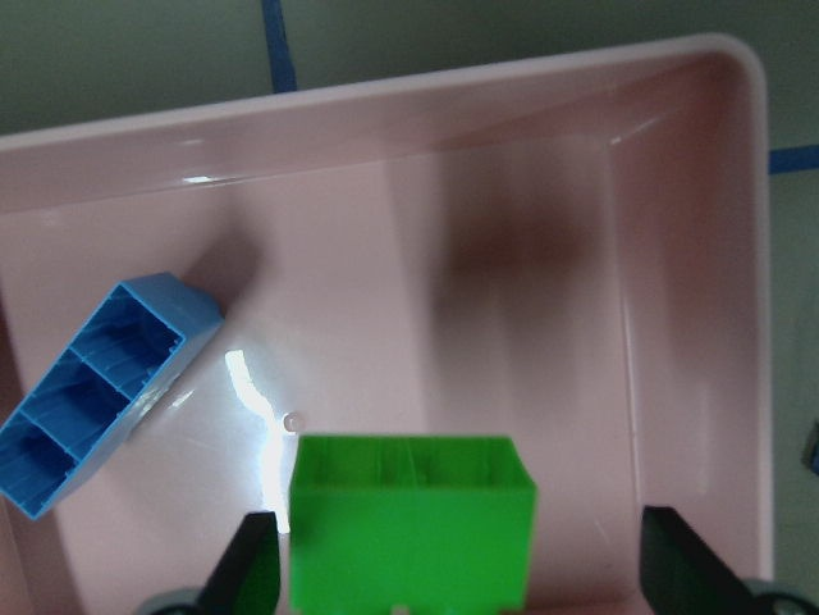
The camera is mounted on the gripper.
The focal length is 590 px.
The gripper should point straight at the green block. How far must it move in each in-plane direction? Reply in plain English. To face the green block head-on, the hand should translate 0.012 m left and 0.009 m up.
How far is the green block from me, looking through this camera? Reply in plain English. The image puts the green block at a depth of 0.144 m.
